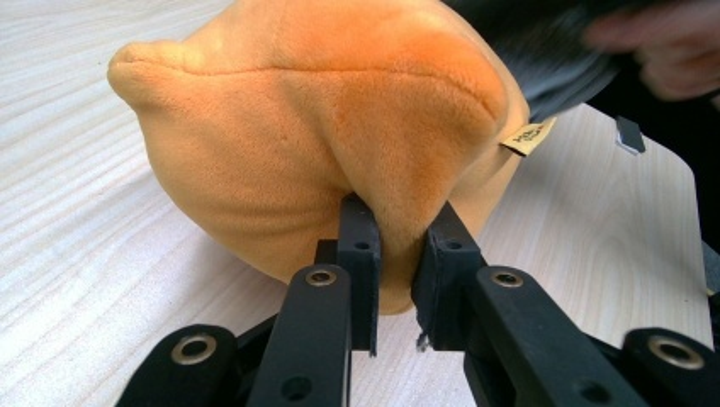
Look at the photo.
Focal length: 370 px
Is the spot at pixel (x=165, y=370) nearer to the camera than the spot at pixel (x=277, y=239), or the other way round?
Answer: The spot at pixel (x=165, y=370)
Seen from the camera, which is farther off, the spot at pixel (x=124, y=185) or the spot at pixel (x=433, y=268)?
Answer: The spot at pixel (x=124, y=185)
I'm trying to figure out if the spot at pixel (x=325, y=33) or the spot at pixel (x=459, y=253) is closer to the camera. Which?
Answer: The spot at pixel (x=459, y=253)
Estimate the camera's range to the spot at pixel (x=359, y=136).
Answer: 83 mm
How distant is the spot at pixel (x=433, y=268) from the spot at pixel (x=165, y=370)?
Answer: 52 mm
